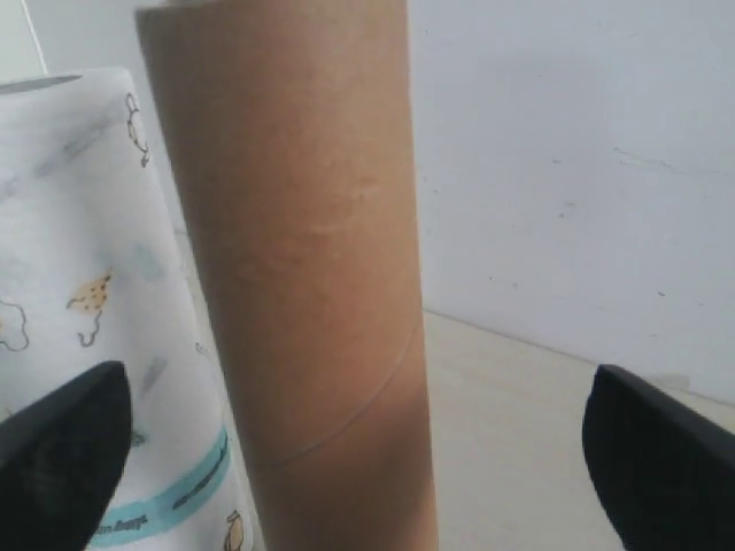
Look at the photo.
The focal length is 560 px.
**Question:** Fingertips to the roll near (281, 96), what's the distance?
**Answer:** Approximately 6.5 centimeters

